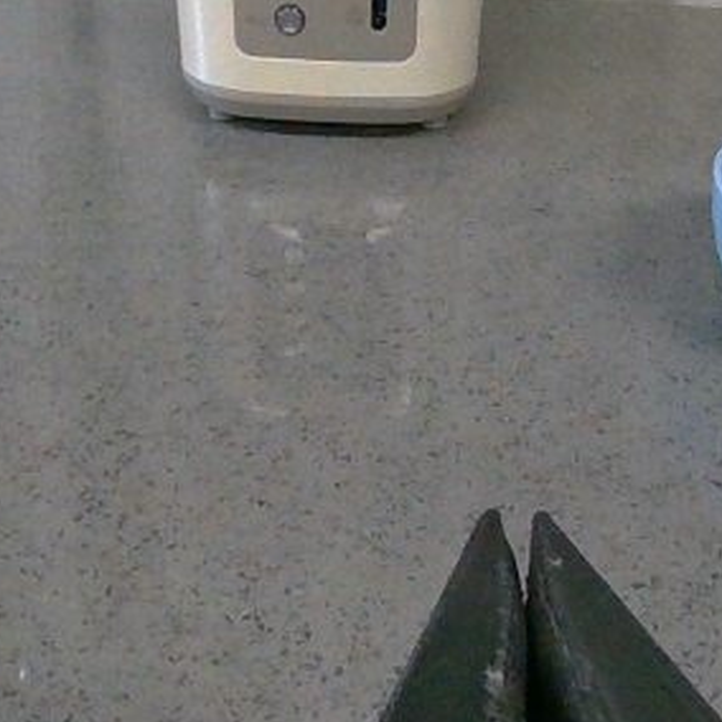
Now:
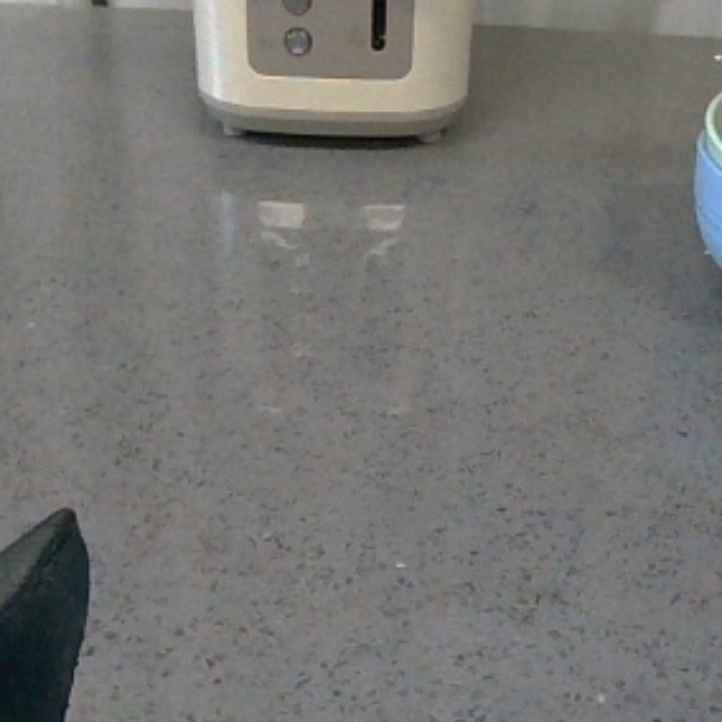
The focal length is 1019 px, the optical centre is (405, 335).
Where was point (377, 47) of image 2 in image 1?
[377, 26]
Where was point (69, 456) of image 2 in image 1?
[24, 511]
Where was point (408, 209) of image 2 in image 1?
[409, 208]
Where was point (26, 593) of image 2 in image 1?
on the gripper
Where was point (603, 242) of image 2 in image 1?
[625, 248]
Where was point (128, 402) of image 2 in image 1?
[93, 443]
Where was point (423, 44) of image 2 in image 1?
[427, 23]
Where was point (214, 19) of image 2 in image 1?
out of view
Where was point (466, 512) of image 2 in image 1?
hidden
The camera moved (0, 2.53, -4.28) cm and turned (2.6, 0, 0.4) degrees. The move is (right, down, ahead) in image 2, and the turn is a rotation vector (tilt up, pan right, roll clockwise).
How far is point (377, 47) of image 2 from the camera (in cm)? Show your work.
In image 1: (377, 26)
Lens distortion: small
With the camera's turn undone = (377, 26) rotated by (-2.6, 0, -0.4) degrees = (375, 76)
Disparity in y = 76 − 47 = 29 px
Pixels from centre = 76 − 335 = -259 px
Depth = (focal length × move down − pixels from centre × move ahead) / disparity = (1019 × 2.53 − (-259) × (-4.28)) / 29 = (2578.07 − 1108.52) / 29 = 1469.55 / 29 = 50.7 cm
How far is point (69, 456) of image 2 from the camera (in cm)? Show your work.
In image 1: (24, 511)
Lens distortion: small
With the camera's turn undone = (24, 511) rotated by (-2.6, 0, -0.4) degrees = (22, 562)
Disparity in y = 562 − 456 = 106 px
Pixels from centre = 562 − 335 = 227 px
Depth = (focal length × move down − pixels from centre × move ahead) / disparity = (1019 × 2.53 − 227 × (-4.28)) / 106 = (2578.07 − (-971.56)) / 106 = 3549.63 / 106 = 33.5 cm
